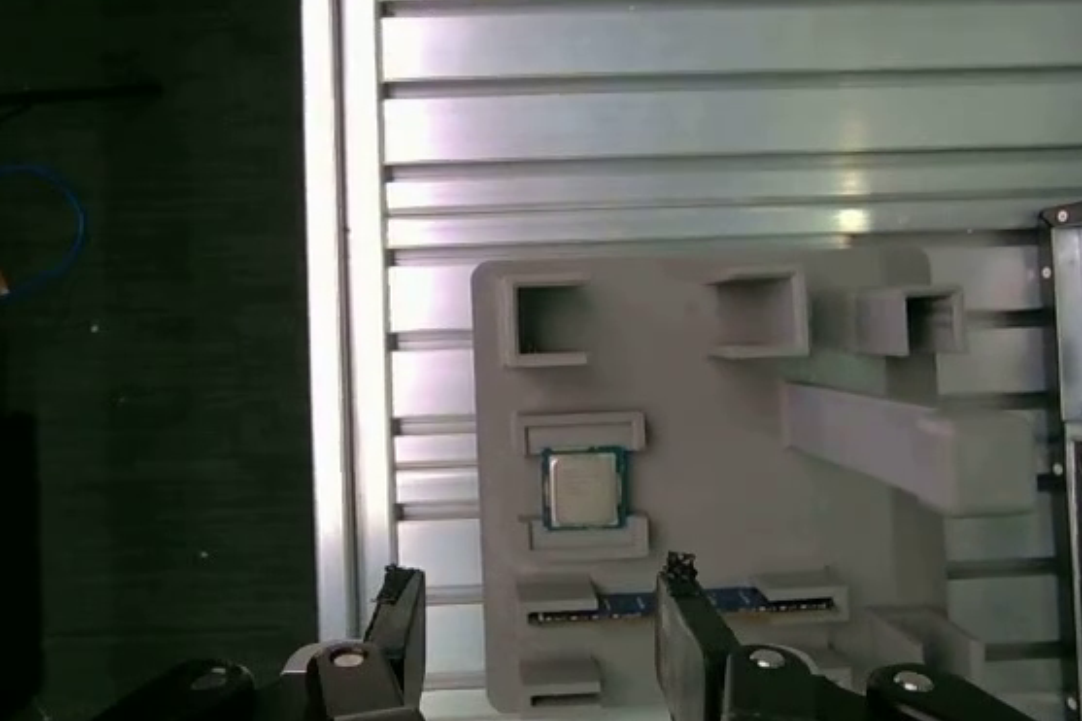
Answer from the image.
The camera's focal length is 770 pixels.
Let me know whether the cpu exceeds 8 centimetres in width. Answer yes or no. no
